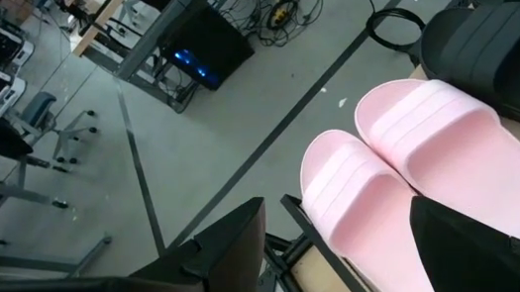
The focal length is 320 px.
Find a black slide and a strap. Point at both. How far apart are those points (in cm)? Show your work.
Black slide: at (501, 50), depth ≈ 27.4 cm
Strap: at (481, 43), depth ≈ 29.1 cm
Offset in the image plane ≈ 1.5 cm
Depth offset = 29.1 - 27.4 = 1.7 cm
Straight-line distance = √(offset in the image plane² + depth offset²) = √(1.5² + 1.7²) = 2.3 cm
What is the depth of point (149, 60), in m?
2.597
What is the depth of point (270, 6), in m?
2.524
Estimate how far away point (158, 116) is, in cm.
280.5
